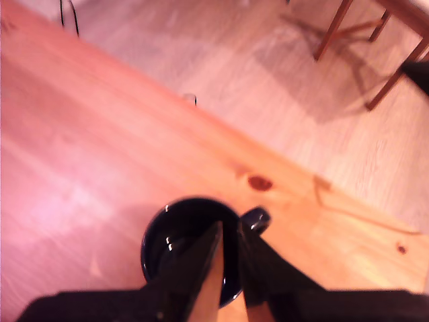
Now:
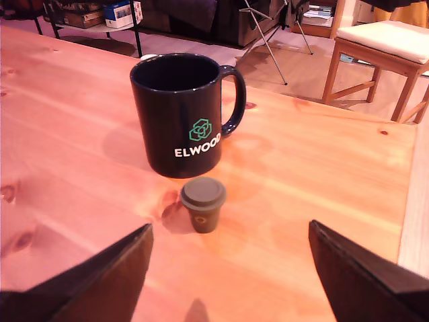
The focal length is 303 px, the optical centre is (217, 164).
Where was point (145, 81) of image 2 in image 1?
[153, 235]
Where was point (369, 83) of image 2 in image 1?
[377, 21]
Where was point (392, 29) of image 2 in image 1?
out of view
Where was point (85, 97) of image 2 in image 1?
[63, 147]
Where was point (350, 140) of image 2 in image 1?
[367, 261]
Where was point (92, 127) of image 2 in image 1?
[76, 212]
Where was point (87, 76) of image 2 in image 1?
[62, 97]
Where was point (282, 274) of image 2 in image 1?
out of view
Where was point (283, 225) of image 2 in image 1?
out of view
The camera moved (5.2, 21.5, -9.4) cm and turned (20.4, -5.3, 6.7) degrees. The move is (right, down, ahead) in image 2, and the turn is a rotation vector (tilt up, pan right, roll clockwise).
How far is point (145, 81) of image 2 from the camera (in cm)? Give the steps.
Match in image 1: (153, 235)
Lens distortion: small
Corrected for the turn = (153, 235) rotated by (-20.4, 5.3, -6.7) degrees = (191, 370)
Parallax in y = 370 - 81 = 289 px
Pixels from centre = 370 - 164 = 206 px
Depth = (focal length · move down - pixels from centre · move ahead) / parallax = (303 · 21.5 - 206 · (-9.4)) / 289 = (6514.5 - (-1936.4)) / 289 = 8450.9 / 289 = 29.2 cm
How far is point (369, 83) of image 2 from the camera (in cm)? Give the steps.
Match in image 1: (377, 21)
Lens distortion: small
Corrected for the turn = (377, 21) rotated by (-20.4, 5.3, -6.7) degrees = (384, 117)
Parallax in y = 117 - 83 = 34 px
Pixels from centre = 117 - 164 = -47 px
Depth = (focal length · move down - pixels from centre · move ahead) / parallax = (303 · 21.5 - (-47) · (-9.4)) / 34 = (6514.5 - 441.8) / 34 = 6072.7 / 34 = 178.6 cm
